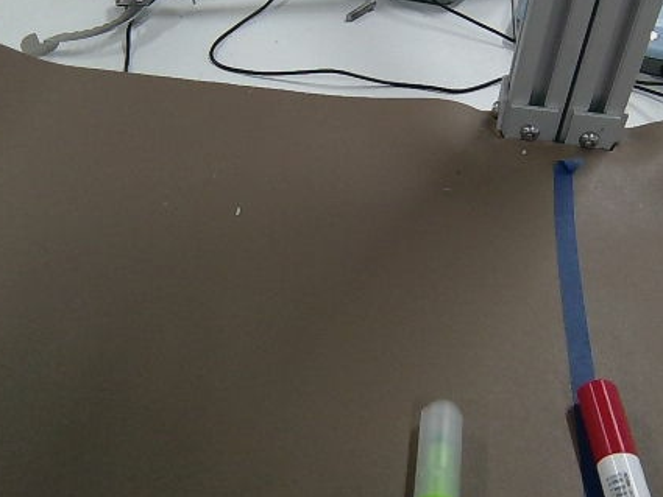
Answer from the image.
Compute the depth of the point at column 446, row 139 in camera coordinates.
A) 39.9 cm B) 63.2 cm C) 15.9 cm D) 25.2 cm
A) 39.9 cm

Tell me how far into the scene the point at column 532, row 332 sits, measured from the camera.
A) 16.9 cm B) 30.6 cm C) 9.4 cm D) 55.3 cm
B) 30.6 cm

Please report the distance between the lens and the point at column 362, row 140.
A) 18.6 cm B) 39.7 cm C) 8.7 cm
B) 39.7 cm

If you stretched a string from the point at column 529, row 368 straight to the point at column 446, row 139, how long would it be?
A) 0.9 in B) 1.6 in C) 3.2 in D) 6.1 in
D) 6.1 in

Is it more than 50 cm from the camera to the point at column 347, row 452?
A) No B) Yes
A) No

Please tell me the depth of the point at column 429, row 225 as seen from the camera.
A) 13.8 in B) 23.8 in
A) 13.8 in

